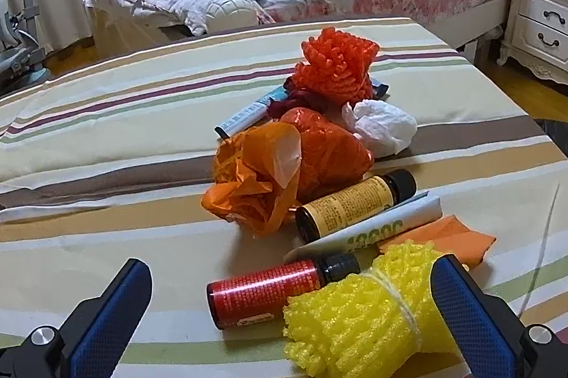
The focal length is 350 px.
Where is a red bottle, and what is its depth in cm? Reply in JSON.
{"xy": [255, 297], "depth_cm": 14.4}
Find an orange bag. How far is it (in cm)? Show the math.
Location: (255, 165)
Edge pixels: (242, 223), (273, 122)
Apparent span = sqrt((273 - 242)**2 + (223 - 122)**2) = 106 px
True span ~ 5.0 cm
Depth = focal length * true span / apparent span = 350 * 5.0 / 106 = 16.5 cm
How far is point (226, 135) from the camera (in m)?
0.25
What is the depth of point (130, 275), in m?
0.10
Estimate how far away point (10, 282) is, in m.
0.17
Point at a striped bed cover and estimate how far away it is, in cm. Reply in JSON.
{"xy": [82, 173], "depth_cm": 24.4}
